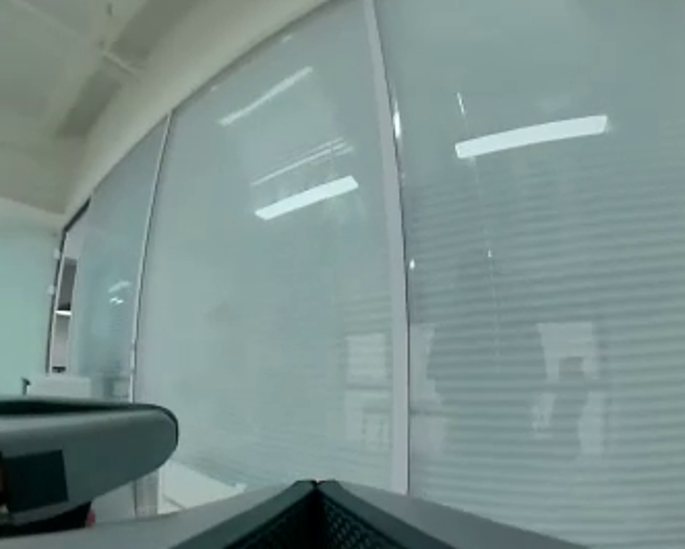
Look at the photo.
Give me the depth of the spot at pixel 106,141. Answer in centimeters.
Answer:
189.7 centimeters
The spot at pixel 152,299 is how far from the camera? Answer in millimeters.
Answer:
1026 millimeters
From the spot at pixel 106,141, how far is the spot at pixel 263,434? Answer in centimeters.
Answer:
238.9 centimeters
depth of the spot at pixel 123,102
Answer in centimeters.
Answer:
193.5 centimeters
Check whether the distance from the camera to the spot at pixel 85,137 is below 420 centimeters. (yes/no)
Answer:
Yes
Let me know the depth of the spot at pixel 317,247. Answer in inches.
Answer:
27.7 inches
